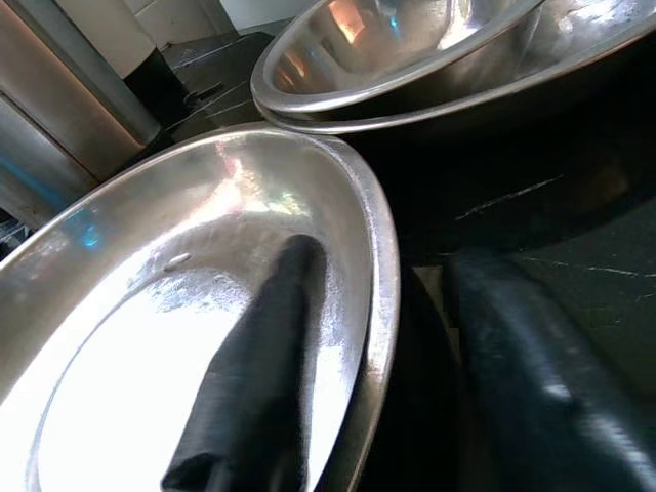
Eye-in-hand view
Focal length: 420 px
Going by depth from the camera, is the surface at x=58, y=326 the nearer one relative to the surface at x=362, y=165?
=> No.
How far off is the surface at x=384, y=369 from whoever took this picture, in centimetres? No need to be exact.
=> The surface at x=384, y=369 sits about 7 centimeters away.
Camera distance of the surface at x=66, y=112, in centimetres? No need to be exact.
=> Roughly 24 centimeters from the viewpoint.
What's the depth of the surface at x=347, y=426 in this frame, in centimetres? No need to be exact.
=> That's 7 centimeters.
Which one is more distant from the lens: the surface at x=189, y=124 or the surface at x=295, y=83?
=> The surface at x=189, y=124 is the more distant one.
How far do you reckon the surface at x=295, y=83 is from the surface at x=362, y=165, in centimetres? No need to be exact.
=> About 9 centimeters apart.
